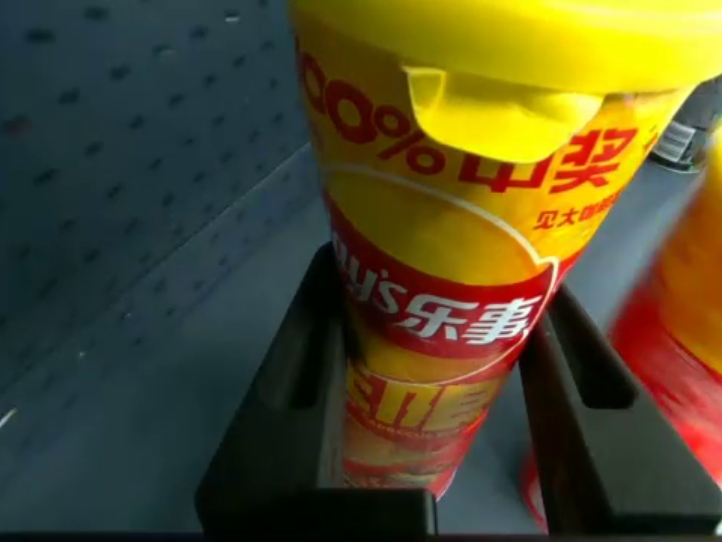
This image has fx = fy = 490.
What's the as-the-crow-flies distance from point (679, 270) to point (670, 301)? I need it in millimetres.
9mm
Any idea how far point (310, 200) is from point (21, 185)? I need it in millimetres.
224mm
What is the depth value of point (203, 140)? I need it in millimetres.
321mm
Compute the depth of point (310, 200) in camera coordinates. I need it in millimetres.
431mm
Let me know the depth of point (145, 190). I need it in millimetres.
296mm
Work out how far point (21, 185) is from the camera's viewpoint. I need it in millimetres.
241mm
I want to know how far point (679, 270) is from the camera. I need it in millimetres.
118mm
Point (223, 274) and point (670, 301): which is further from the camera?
point (223, 274)
